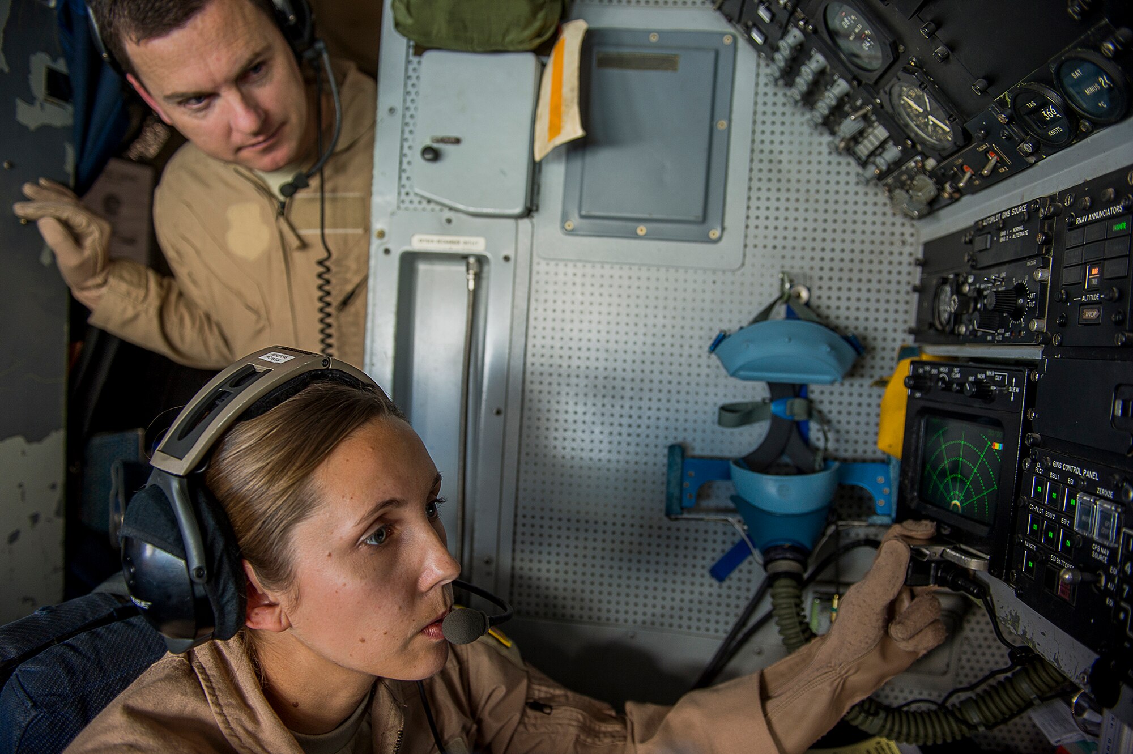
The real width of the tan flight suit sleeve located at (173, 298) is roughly 16.6 centimeters.
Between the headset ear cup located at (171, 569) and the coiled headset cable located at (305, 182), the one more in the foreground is the headset ear cup.
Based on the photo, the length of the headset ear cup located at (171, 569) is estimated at 10.7 centimeters.
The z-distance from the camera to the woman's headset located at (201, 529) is 47.5 centimeters.
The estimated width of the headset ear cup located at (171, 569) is 7.2 centimeters.
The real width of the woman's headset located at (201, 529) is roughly 20.6 centimeters.
